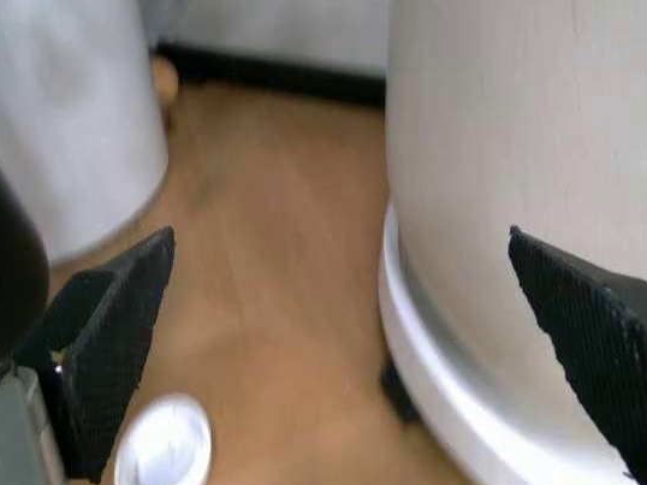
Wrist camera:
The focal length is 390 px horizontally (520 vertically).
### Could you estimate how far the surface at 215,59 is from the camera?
0.854 meters

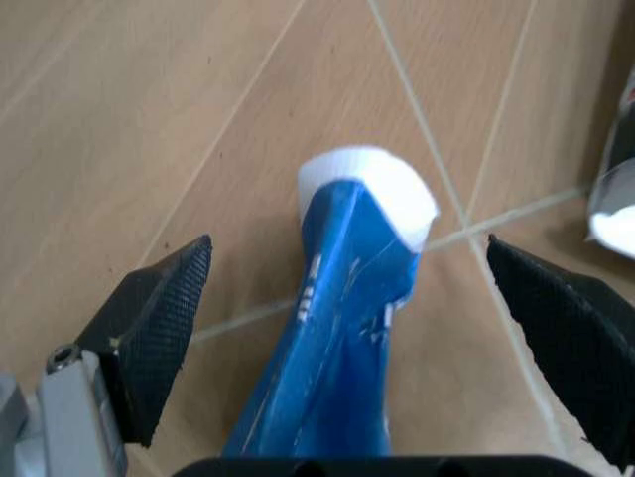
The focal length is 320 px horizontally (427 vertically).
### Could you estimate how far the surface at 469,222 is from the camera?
0.161 meters

